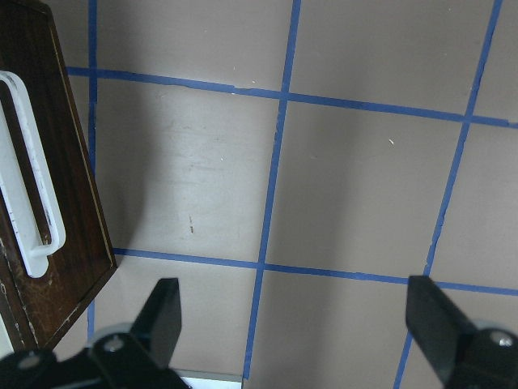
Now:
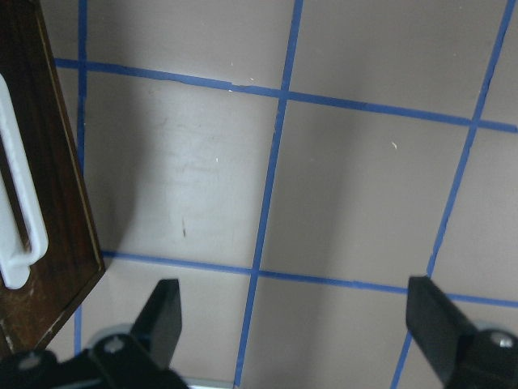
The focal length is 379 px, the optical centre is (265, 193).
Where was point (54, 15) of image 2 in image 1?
[66, 26]
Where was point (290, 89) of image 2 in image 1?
[291, 91]
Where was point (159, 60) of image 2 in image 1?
[166, 66]
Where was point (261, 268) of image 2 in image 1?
[266, 262]
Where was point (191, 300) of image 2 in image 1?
[199, 296]
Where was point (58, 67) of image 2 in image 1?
[70, 75]
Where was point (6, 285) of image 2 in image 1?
[28, 273]
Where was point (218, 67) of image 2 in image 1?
[221, 71]
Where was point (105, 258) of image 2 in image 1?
[117, 255]
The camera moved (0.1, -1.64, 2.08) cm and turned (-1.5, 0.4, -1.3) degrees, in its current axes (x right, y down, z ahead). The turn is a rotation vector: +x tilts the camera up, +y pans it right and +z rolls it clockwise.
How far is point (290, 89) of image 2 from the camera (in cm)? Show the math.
Match in image 1: (291, 91)
Lens distortion: small
With the camera's turn undone = (291, 91) rotated by (1.5, -0.4, 1.3) degrees = (291, 81)
Disparity in y = 81 − 89 = -8 px, too small to triangulate
Estimated depth ≈ 45.1 cm
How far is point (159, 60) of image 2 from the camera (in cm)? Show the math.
Match in image 1: (166, 66)
Lens distortion: small
With the camera's turn undone = (166, 66) rotated by (1.5, -0.4, 1.3) degrees = (165, 52)
Disparity in y = 52 − 60 = -8 px, too small to triangulate
Estimated depth ≈ 43.9 cm
